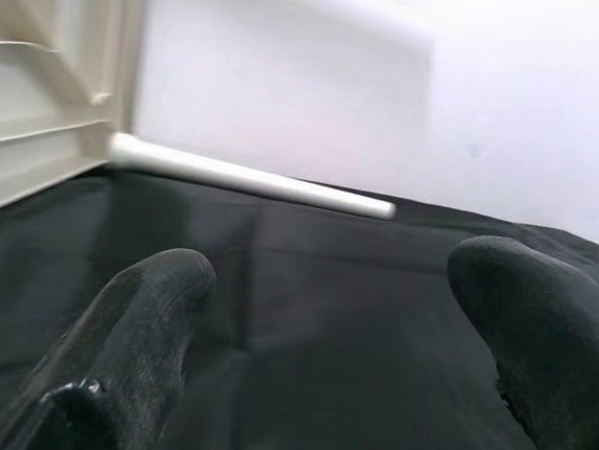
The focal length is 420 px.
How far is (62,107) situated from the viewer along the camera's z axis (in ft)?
1.263

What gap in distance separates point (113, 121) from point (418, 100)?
0.413 meters

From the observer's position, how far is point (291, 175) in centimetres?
60.9

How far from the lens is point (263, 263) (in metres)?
0.331

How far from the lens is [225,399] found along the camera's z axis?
17.4 centimetres

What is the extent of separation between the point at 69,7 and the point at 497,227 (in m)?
0.560

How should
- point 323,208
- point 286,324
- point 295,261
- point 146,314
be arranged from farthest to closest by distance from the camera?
1. point 323,208
2. point 295,261
3. point 286,324
4. point 146,314

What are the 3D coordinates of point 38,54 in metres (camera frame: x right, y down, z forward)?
(-0.209, -0.136, 0.331)

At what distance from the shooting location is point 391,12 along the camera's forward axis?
0.568 m

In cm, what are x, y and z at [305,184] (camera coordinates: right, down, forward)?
(0.8, -5.1, 52.7)

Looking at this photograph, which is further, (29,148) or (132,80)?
(132,80)

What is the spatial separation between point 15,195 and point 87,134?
5.13 inches

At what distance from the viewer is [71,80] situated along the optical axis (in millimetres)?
381

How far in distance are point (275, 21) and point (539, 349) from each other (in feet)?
1.861

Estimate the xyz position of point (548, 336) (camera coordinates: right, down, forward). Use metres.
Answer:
(0.041, 0.018, 0.070)

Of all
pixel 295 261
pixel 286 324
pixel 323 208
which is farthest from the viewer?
pixel 323 208

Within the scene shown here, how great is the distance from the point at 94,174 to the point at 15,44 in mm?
181

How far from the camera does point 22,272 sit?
239mm

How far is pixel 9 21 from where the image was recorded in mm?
297

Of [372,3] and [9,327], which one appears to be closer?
[9,327]

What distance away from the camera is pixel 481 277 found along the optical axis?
0.089 metres

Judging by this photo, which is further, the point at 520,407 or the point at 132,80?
the point at 132,80

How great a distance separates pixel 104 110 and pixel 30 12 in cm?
17.4
